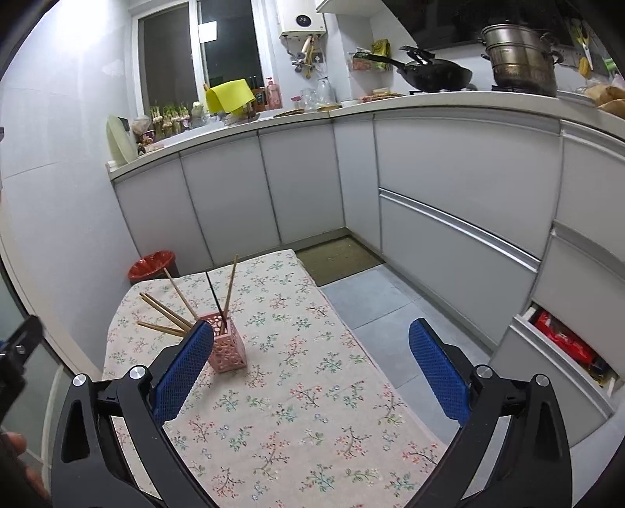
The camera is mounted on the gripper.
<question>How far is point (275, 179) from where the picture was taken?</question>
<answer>1173 mm</answer>
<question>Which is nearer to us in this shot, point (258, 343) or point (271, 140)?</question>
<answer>point (258, 343)</answer>
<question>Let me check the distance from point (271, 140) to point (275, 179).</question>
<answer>205 mm</answer>
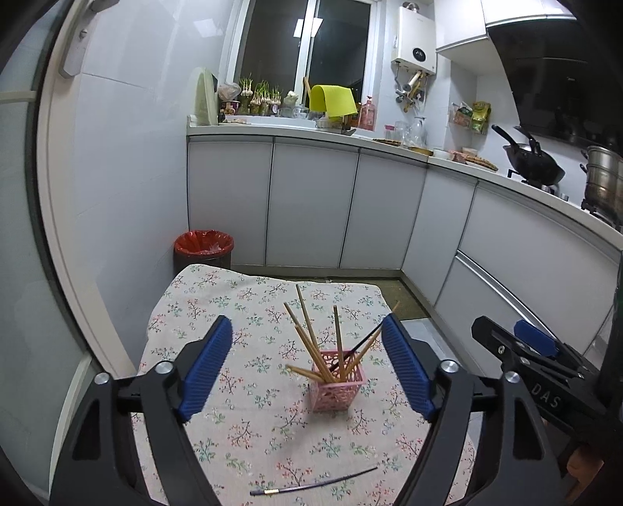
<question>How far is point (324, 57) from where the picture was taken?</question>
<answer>1299 mm</answer>
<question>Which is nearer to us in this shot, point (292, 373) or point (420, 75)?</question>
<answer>point (292, 373)</answer>
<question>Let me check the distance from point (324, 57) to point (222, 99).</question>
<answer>810 mm</answer>
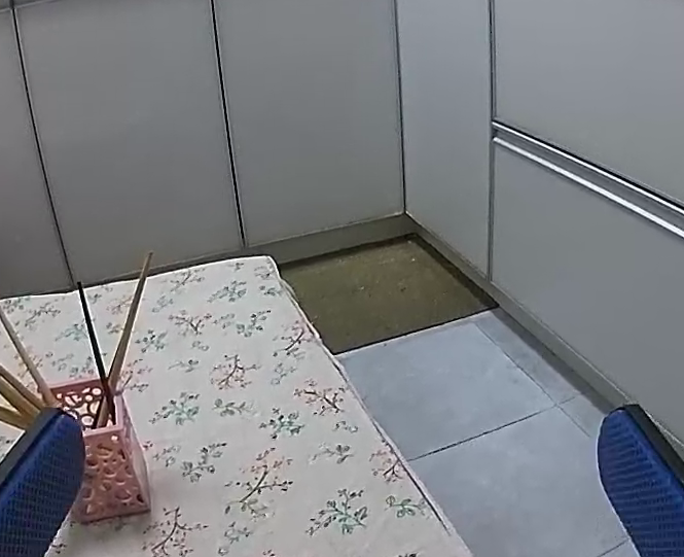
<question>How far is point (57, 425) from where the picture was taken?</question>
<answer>101 mm</answer>
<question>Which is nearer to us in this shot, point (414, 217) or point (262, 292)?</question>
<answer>point (262, 292)</answer>
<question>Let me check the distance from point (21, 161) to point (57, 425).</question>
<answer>1242 mm</answer>
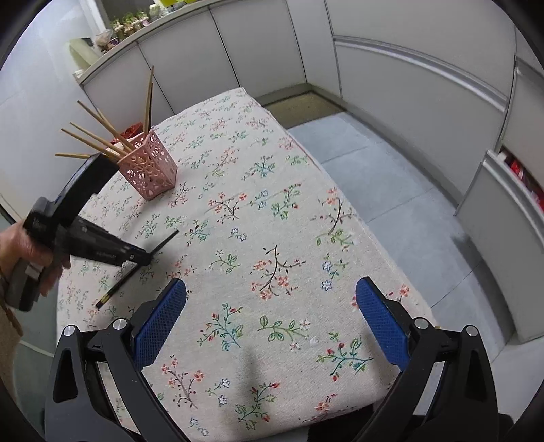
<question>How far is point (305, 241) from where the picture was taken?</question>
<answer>204 mm</answer>
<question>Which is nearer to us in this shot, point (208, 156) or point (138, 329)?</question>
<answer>point (138, 329)</answer>
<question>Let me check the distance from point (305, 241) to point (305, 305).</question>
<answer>64 mm</answer>
